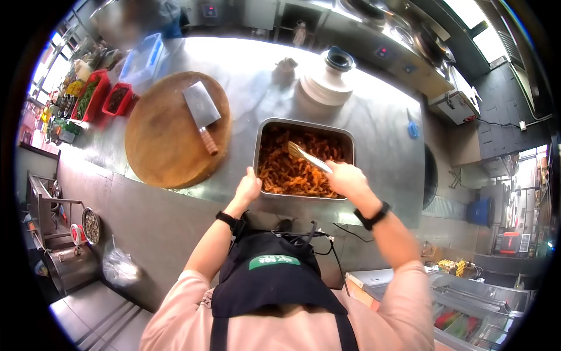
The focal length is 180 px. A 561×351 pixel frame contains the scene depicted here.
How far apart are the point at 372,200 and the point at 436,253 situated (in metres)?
2.689

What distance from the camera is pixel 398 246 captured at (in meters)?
0.318

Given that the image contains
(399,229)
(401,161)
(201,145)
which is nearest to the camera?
(399,229)

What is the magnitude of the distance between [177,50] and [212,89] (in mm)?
595

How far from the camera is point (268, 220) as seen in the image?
4.651ft

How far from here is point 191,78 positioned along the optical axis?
1.905 ft

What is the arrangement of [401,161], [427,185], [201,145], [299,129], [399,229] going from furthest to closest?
[427,185], [401,161], [299,129], [201,145], [399,229]

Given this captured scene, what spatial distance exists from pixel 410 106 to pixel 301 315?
122.3 cm

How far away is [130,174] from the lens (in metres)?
0.557

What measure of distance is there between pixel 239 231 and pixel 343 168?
31.9cm

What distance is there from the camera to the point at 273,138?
2.042ft

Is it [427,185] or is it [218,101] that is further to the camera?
[427,185]

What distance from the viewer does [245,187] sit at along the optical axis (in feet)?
1.604

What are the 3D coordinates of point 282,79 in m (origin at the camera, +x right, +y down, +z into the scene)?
(-0.038, -0.436, 0.733)

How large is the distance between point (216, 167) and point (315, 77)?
54.4 cm

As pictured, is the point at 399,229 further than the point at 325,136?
No

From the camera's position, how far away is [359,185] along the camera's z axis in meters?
0.381

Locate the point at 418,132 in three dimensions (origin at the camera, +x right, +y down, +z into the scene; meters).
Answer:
(0.774, -0.264, 0.870)

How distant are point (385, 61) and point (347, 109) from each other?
1.295 m

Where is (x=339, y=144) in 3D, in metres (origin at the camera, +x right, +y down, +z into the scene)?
(0.194, -0.121, 0.690)

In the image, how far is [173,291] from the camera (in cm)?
24.3

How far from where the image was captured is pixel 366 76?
0.916 meters

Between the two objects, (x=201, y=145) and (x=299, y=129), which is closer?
(x=201, y=145)
